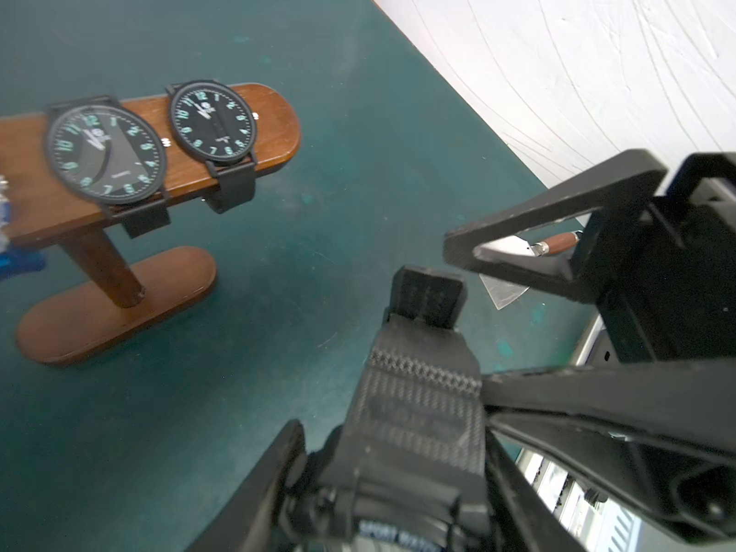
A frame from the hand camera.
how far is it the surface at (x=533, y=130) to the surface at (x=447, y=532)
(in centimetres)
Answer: Approximately 63.3 centimetres.
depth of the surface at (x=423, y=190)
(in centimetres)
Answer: It's roughly 40.9 centimetres from the lens.
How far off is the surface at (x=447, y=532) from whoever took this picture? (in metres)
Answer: The depth is 0.061 metres.
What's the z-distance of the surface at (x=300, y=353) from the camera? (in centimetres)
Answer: Its depth is about 27.9 centimetres.
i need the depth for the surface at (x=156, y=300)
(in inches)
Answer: It's roughly 9.7 inches from the lens.
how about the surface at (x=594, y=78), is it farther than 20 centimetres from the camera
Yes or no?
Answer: yes
